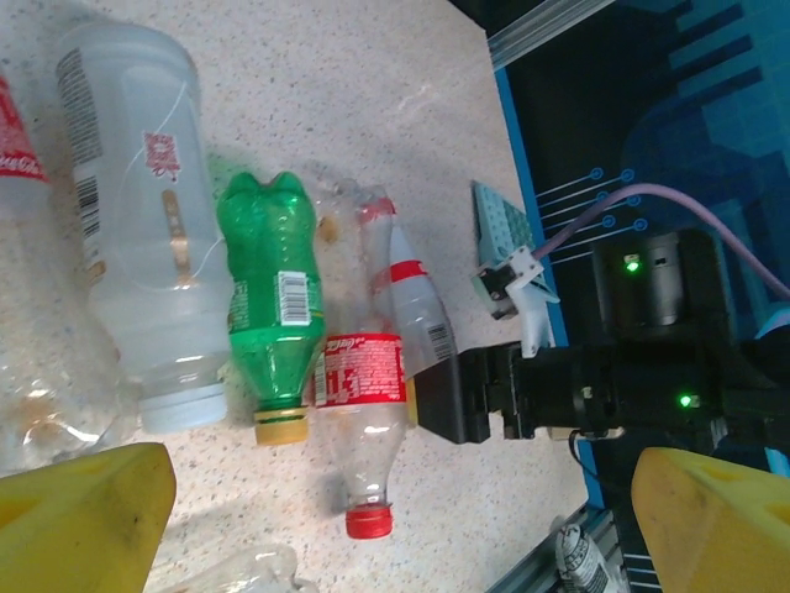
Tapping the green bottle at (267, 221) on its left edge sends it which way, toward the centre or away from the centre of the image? toward the centre
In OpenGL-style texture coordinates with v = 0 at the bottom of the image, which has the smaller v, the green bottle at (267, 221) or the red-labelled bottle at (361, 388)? the red-labelled bottle
